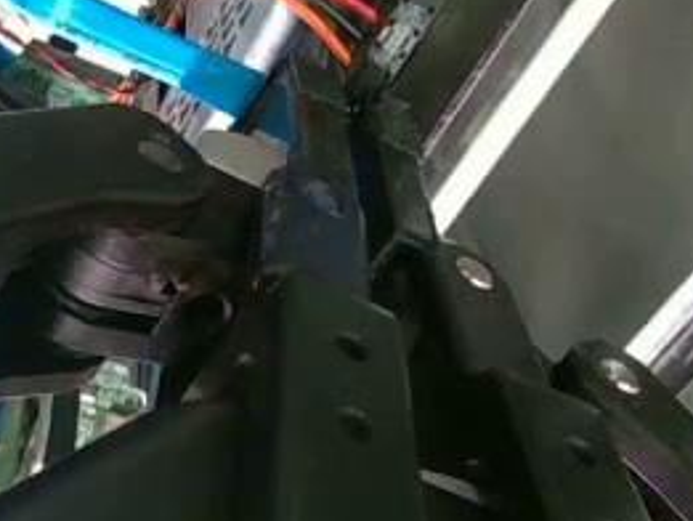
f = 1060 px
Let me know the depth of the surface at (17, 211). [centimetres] 9.3cm
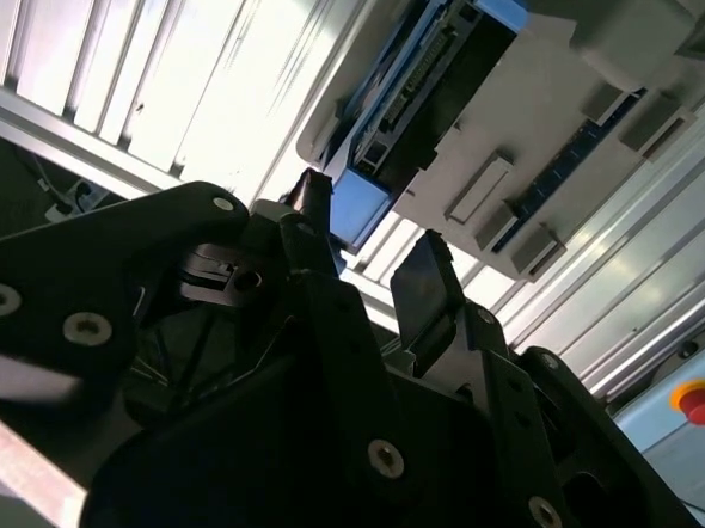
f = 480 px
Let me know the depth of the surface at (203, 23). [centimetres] 29.0cm
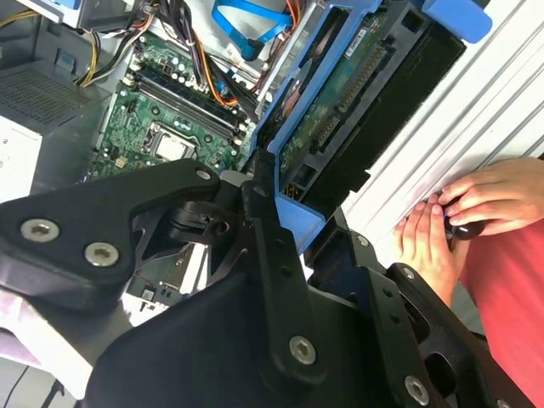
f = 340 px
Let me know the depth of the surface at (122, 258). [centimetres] 7.0cm
